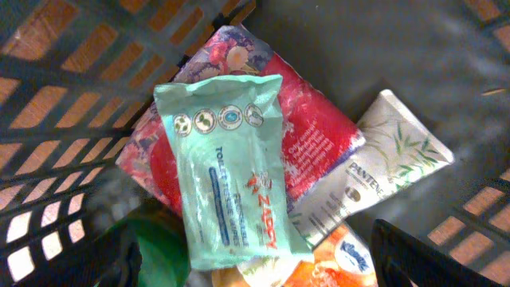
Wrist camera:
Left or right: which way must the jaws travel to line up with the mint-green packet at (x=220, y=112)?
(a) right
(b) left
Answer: (b) left
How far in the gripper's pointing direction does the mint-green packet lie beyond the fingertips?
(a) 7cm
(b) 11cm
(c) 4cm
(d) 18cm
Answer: (a) 7cm
